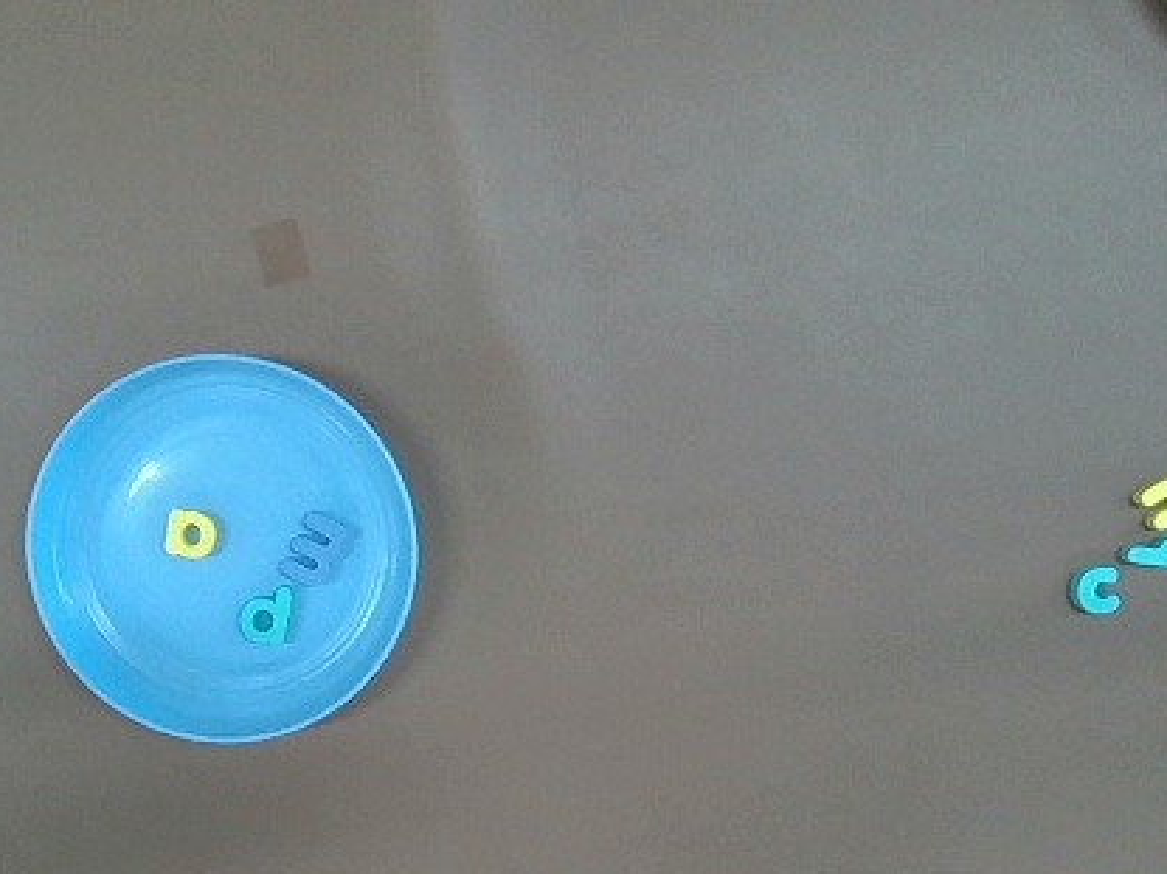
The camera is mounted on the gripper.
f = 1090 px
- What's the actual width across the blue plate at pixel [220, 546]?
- around 19.8 cm
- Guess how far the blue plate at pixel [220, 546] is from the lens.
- around 56.8 cm
